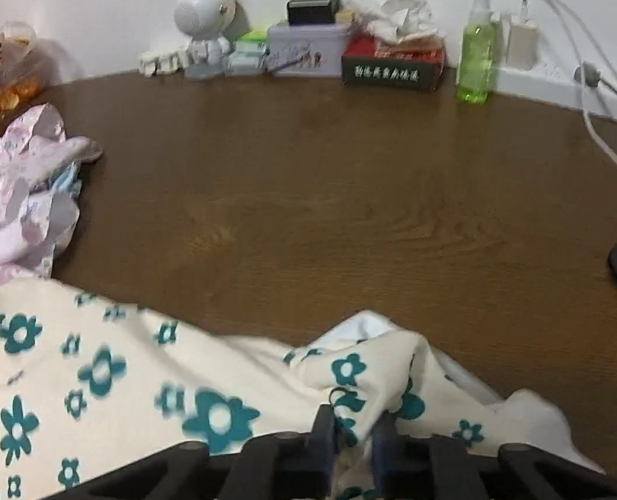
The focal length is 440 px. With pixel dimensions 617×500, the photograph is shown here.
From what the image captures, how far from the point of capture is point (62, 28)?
0.650 m

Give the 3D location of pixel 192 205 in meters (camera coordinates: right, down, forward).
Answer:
(-0.092, -0.037, 0.340)

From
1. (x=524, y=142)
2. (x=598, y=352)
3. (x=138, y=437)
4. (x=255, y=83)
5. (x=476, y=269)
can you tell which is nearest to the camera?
(x=138, y=437)

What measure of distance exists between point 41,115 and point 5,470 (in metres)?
0.432

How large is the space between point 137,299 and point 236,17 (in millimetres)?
451

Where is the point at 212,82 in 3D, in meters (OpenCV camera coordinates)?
(-0.128, -0.220, 0.538)

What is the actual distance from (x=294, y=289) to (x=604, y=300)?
0.636 ft

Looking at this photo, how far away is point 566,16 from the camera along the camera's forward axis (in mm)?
380

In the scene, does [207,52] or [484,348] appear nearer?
[484,348]

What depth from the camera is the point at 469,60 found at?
41.0 centimetres

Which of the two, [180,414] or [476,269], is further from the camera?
[476,269]

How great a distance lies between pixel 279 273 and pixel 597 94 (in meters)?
0.398

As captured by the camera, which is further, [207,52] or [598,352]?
[207,52]

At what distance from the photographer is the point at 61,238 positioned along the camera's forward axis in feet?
1.030

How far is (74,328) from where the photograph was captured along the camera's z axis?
8.82 inches

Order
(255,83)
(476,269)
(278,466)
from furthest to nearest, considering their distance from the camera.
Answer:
(255,83) → (476,269) → (278,466)

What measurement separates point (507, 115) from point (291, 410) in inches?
14.88

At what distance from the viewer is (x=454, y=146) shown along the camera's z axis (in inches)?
14.27

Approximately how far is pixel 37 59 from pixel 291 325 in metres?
0.803

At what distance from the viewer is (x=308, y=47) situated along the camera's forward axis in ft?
1.599

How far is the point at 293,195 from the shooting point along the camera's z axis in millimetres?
331

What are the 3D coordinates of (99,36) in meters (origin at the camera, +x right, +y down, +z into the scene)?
(-0.372, -0.385, 0.648)

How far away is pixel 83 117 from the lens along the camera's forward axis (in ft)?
1.785
